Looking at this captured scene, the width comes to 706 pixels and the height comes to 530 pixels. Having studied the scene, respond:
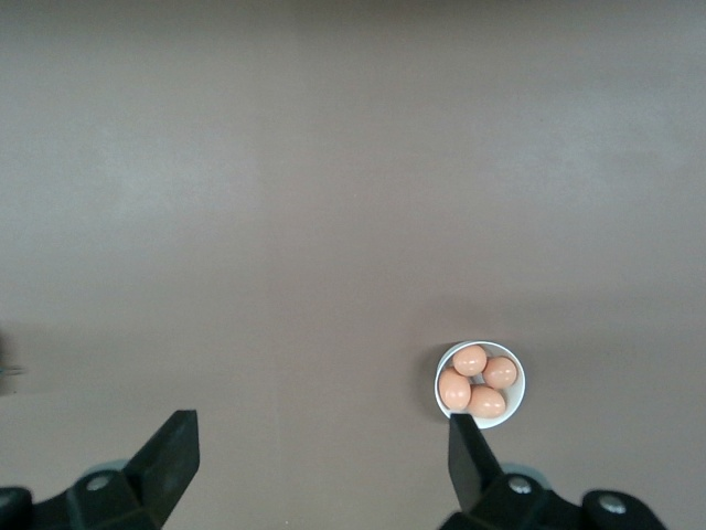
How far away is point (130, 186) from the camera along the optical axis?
56.7cm

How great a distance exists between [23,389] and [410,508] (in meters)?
0.577

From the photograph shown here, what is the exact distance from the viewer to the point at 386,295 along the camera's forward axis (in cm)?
58.7

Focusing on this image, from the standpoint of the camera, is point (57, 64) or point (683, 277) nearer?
point (57, 64)

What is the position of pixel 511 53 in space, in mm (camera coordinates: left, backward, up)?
(-204, -554, 279)

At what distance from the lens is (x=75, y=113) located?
55.5 cm

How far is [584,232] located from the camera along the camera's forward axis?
58.1 centimetres

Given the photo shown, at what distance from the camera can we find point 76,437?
602 millimetres

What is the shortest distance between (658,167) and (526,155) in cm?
18.1

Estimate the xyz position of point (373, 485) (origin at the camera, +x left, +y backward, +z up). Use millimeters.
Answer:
(-26, -616, -317)

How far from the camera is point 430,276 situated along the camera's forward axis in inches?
23.02

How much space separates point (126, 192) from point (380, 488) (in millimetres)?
545

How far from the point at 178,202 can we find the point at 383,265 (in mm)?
288

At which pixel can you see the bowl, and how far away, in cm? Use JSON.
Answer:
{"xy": [521, 384], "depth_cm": 56.7}

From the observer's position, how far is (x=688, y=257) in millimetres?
586

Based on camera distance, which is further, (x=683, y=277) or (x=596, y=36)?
(x=683, y=277)

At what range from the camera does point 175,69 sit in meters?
0.551
